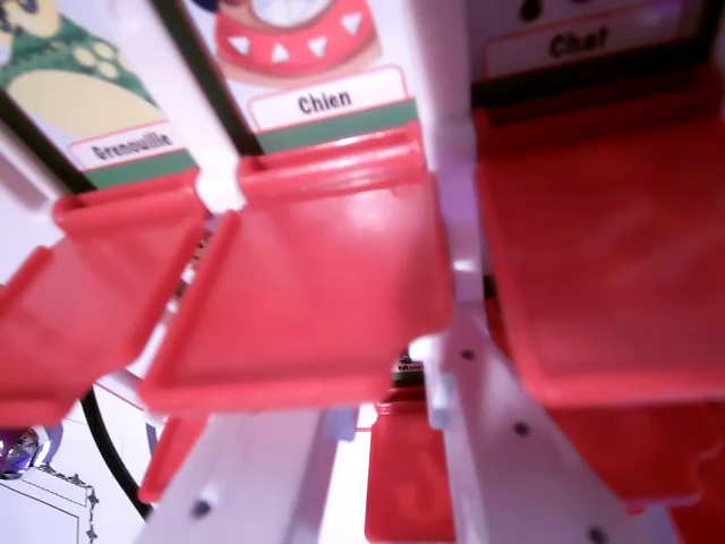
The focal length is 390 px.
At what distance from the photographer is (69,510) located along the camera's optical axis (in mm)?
164

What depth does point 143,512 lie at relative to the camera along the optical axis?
142 mm

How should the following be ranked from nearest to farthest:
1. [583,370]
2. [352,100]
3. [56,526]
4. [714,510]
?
[583,370] → [352,100] → [714,510] → [56,526]

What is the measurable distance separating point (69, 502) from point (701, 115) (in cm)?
23.5

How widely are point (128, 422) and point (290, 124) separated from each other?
0.152 metres

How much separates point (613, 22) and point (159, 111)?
5.7cm

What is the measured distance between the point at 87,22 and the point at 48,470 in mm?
199

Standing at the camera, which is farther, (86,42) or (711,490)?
(711,490)

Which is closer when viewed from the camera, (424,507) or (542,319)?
(542,319)

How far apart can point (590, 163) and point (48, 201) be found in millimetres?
76

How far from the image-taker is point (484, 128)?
4.6 centimetres

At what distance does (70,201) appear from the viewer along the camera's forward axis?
0.061 m

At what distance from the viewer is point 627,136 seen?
4.3cm

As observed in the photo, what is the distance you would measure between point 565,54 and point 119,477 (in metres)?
0.175

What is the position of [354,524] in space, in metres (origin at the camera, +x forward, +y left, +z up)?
(0.133, 0.003, -0.090)

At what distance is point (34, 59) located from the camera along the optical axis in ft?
0.160

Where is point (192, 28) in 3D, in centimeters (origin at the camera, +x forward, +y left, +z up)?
(4.6, 2.0, 2.7)

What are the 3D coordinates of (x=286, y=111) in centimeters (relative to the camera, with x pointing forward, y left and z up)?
(5.3, 1.1, 2.0)

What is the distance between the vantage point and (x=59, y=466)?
0.539 ft

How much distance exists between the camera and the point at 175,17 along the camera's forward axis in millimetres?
45

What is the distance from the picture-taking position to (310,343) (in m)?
0.034

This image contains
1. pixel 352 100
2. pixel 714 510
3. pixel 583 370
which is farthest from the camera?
pixel 714 510

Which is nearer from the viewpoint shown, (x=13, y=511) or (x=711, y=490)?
(x=711, y=490)
